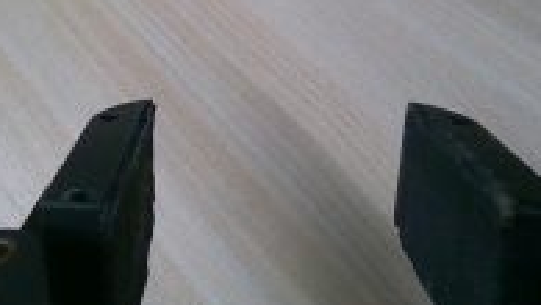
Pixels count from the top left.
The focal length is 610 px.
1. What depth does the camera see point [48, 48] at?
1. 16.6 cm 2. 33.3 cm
1
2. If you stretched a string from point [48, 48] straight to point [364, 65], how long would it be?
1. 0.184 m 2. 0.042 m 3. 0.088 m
3
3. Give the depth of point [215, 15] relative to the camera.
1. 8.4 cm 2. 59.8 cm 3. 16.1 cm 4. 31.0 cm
3
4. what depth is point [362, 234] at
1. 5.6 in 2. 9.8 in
1
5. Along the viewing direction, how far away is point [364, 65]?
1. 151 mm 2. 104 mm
1
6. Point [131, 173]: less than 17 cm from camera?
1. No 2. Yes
2
